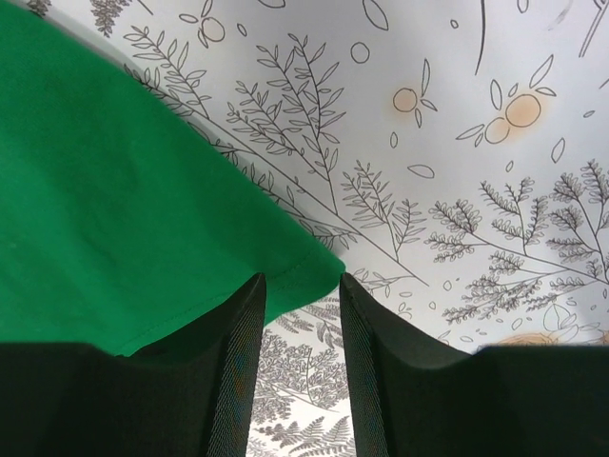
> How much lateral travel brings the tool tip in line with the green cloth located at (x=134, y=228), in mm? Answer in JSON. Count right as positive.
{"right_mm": -67}
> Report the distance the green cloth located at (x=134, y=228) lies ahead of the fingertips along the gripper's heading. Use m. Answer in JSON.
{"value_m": 0.015}
